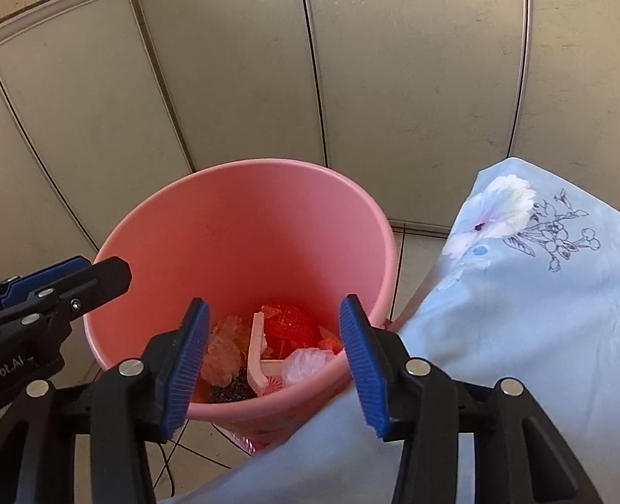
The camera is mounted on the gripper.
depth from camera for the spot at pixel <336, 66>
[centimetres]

54.2

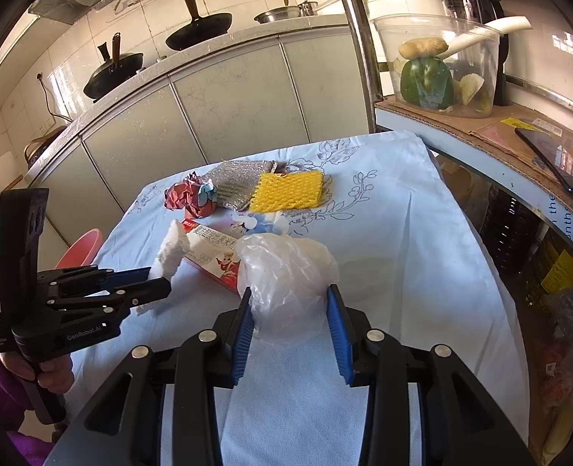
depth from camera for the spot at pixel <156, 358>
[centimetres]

6.4

